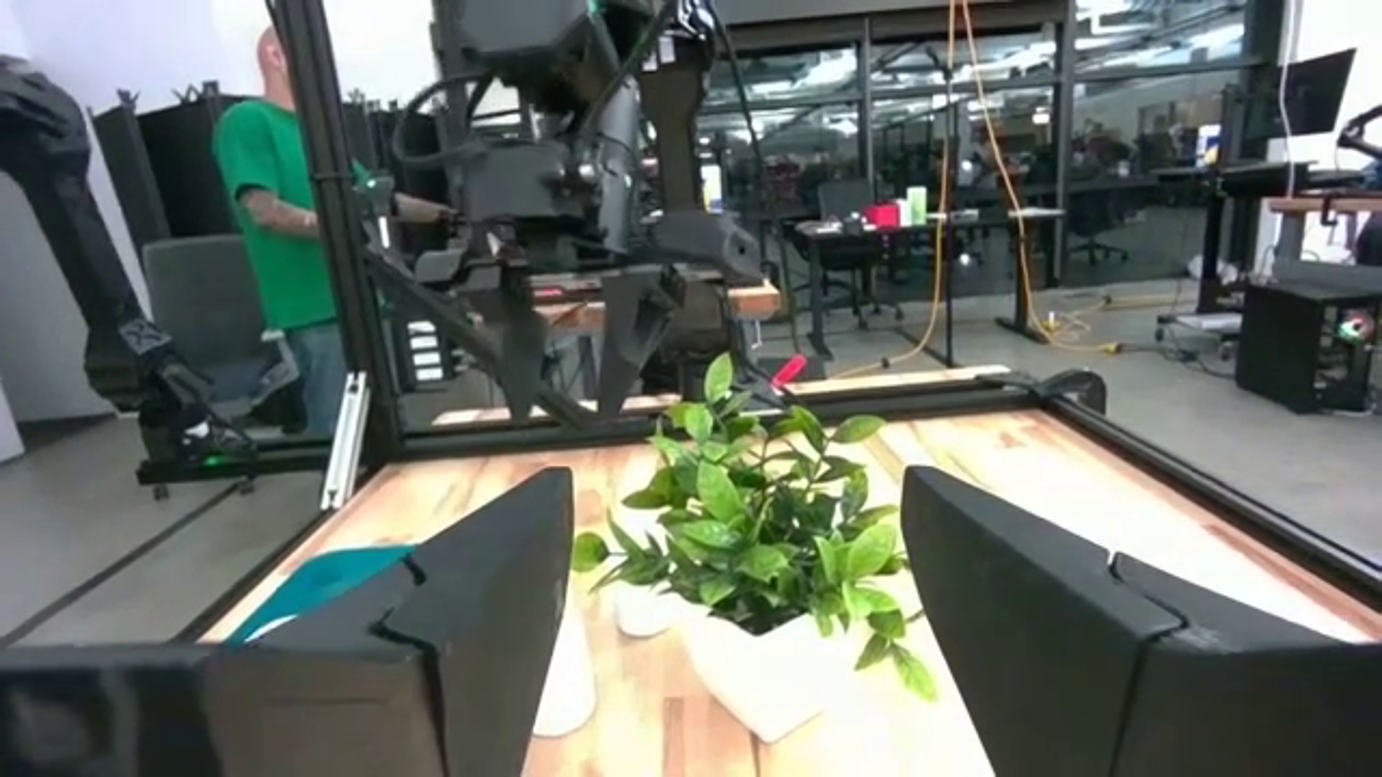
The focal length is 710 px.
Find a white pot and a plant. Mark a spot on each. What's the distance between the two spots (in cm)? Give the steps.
White pot: at (774, 676), depth ~ 31.9 cm
Plant: at (774, 549), depth ~ 30.5 cm
Offset across the image ~ 6.1 cm
Depth offset = 31.9 - 30.5 = 1.4 cm
Total distance = sqrt(offset across the image**2 + depth offset**2) = sqrt(6.1**2 + 1.4**2) = 6.3 cm
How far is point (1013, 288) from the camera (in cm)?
448.3
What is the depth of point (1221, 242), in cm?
365.3
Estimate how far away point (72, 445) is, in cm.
381.2
